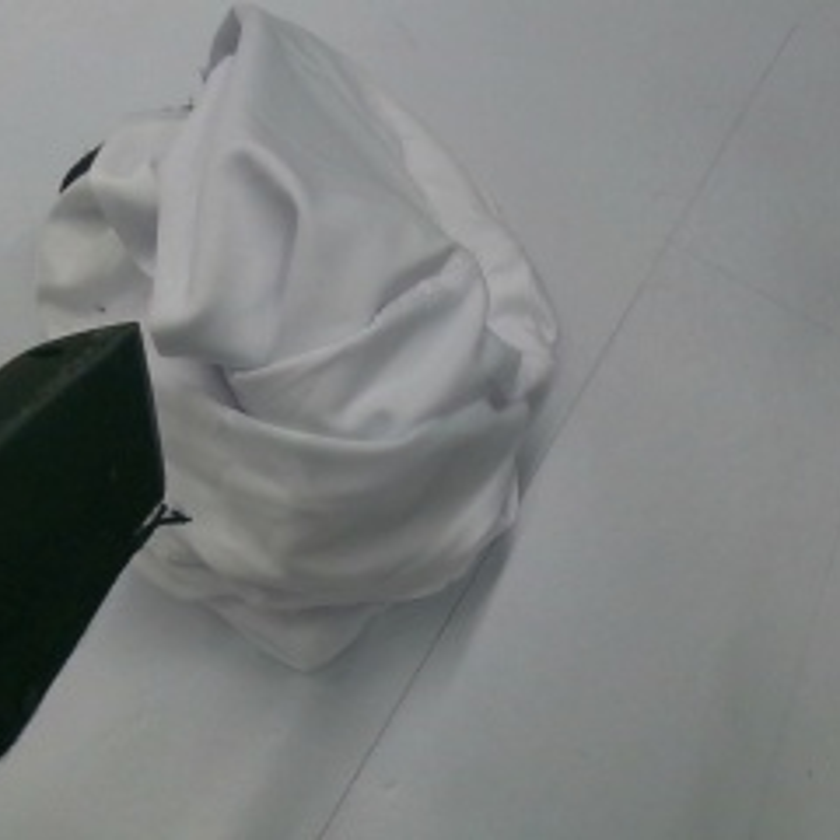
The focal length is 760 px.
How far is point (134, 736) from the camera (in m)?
0.173
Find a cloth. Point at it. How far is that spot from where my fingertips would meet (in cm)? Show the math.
Where the fingertips would meet: pixel (516, 387), depth ≈ 10.8 cm
Cloth: pixel (320, 383), depth ≈ 13.5 cm
Ahead = object depth - fingertip depth = 13.5 - 10.8 = 2.7 cm
Right of the fingertips ≈ -3.4 cm
Down from the fingertips ≈ -0.2 cm
Distance = sqrt(ahead^2 + right^2 + down^2) = sqrt(2.7^2 + (-3.4)^2 + (-0.2)^2) = 4.3 cm
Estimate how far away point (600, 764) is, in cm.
19.0
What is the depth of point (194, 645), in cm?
18.6
